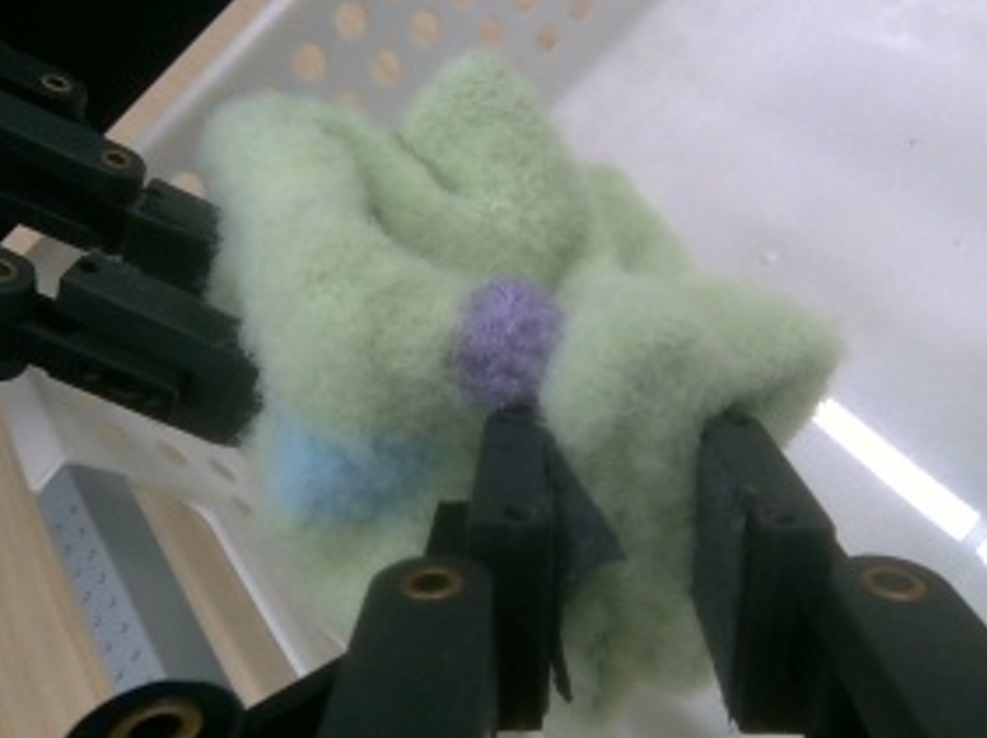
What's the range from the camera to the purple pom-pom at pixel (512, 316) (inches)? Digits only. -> 3
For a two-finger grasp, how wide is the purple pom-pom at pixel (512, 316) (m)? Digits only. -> 0.01
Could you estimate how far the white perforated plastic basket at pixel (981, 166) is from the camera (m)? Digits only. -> 0.19
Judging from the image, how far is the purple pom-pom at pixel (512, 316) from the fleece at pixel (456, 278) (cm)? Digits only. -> 1
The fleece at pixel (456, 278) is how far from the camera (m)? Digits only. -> 0.09
